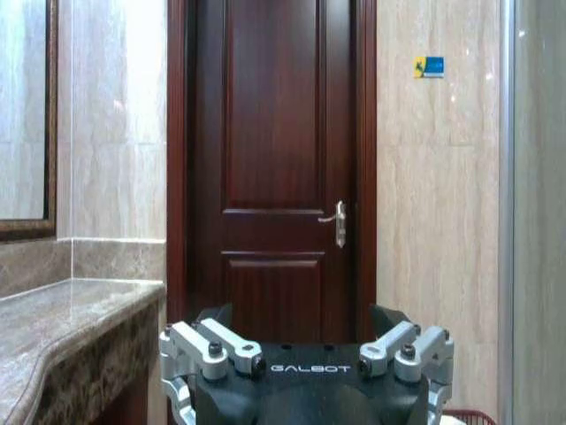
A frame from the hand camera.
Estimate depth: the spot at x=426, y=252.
I'd estimate 1163 millimetres.
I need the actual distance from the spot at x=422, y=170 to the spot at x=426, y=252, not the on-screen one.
Looks like 253 millimetres.
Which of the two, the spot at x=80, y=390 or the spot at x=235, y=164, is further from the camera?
The spot at x=235, y=164 is the farther one.
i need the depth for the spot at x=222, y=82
About 1261 millimetres.
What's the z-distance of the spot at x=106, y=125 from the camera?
It's about 1146 millimetres away.
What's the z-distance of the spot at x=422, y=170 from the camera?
1170 millimetres from the camera.
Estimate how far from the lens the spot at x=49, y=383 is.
I'd estimate 590 millimetres.
